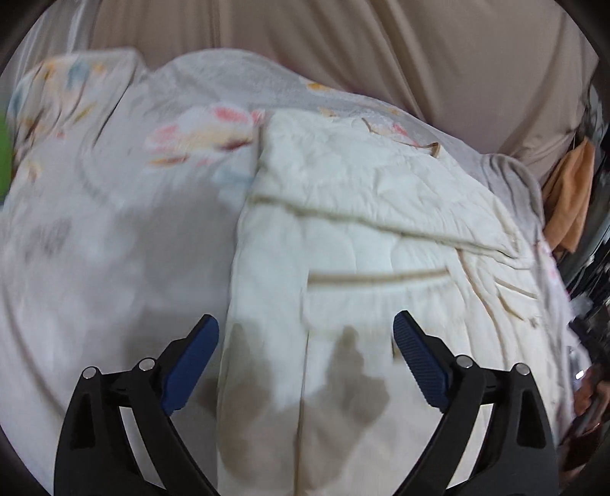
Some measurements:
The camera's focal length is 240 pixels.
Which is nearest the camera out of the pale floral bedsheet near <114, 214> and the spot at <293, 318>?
the spot at <293, 318>
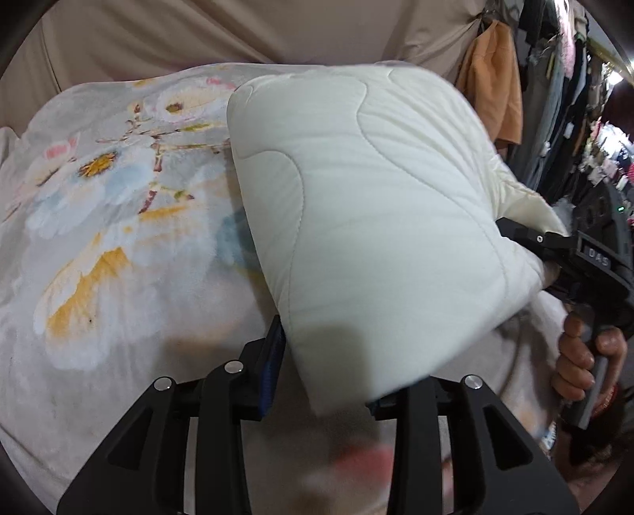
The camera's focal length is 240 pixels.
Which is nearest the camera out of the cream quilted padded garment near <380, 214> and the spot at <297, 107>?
the cream quilted padded garment near <380, 214>
